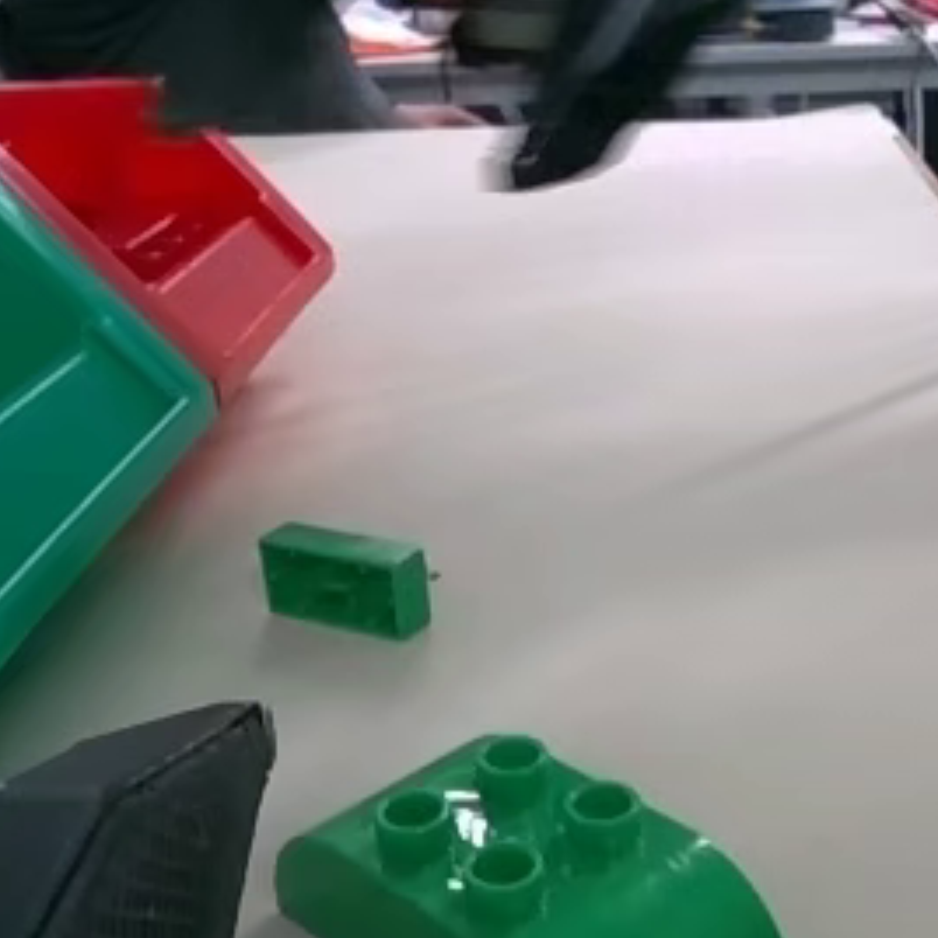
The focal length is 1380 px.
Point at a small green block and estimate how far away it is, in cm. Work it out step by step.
Location: (334, 579)
Opposite edges: (337, 625), (354, 535)
Apparent size = sqrt((354 - 337)**2 + (625 - 535)**2) = 92 px
True size ~ 1.7 cm
Distance = focal length * true size / apparent size = 1380 * 1.7 / 92 = 25.5 cm
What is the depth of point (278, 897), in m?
0.188
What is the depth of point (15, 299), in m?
0.270
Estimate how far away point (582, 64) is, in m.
0.244
